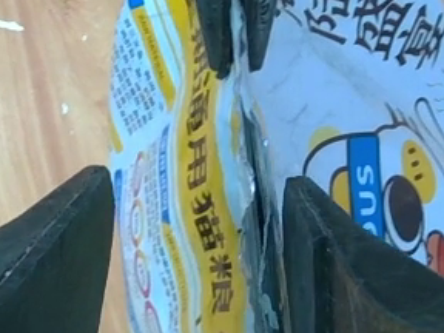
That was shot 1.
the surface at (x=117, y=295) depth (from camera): 40 centimetres
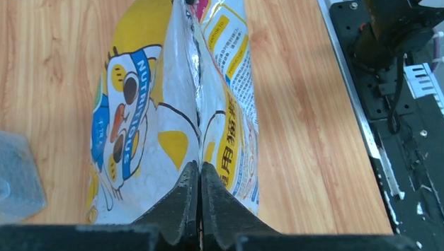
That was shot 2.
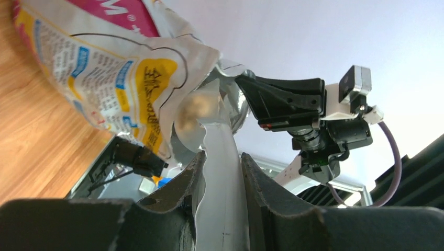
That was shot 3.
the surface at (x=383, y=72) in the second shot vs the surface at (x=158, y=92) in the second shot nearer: the surface at (x=158, y=92) in the second shot
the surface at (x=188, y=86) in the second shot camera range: 15 centimetres
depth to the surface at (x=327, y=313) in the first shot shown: 10 centimetres
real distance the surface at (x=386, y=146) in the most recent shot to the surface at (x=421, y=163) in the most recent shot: 172 centimetres
